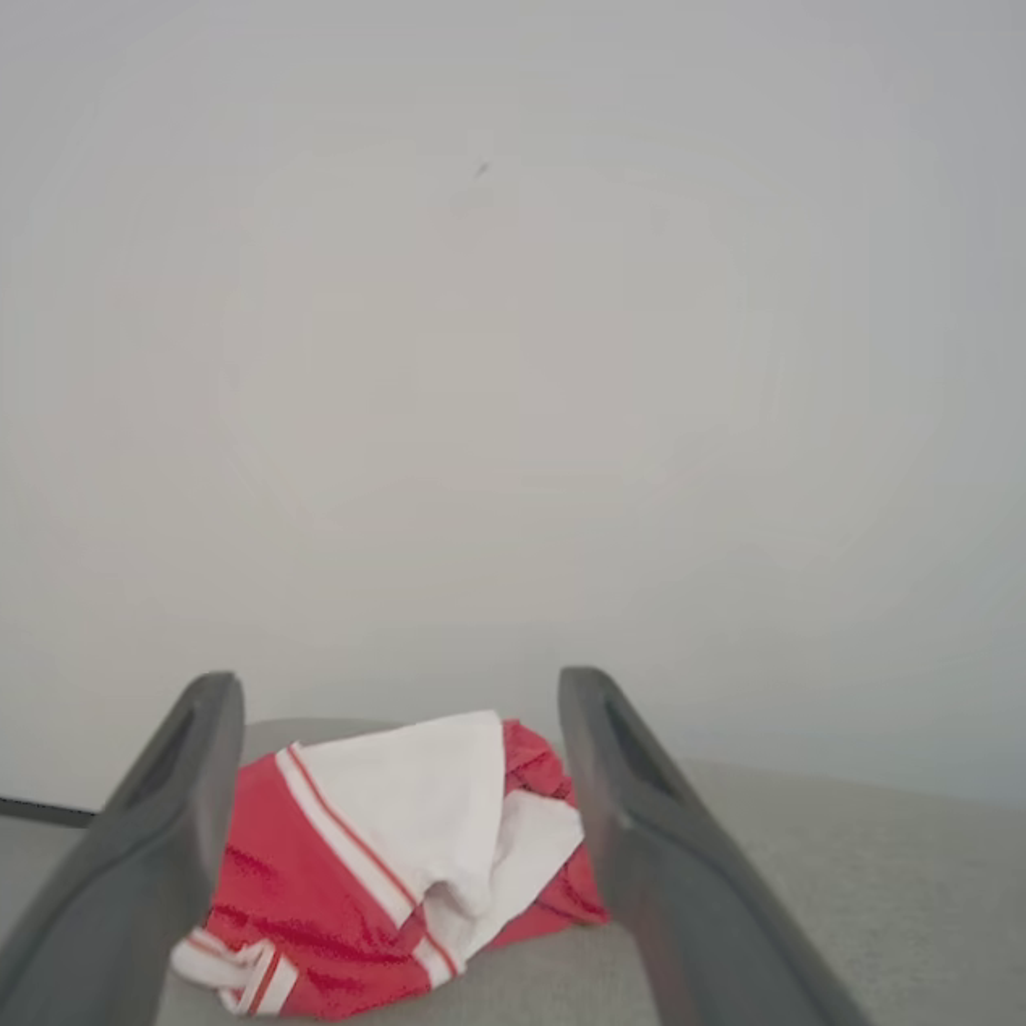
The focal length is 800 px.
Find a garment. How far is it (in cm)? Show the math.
Position in the image: (351, 874)
Edges: (335, 740), (406, 999)
Apparent span = √((406 − 335)² + (999 − 740)²) = 269 px
Real span ≈ 12.6 cm
Distance from the camera = focal length × real span ÷ apparent span = 800 × 12.6 ÷ 269 = 37.5 cm
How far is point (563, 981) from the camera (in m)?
0.35
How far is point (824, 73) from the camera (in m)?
0.44
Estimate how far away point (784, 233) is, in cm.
48.7
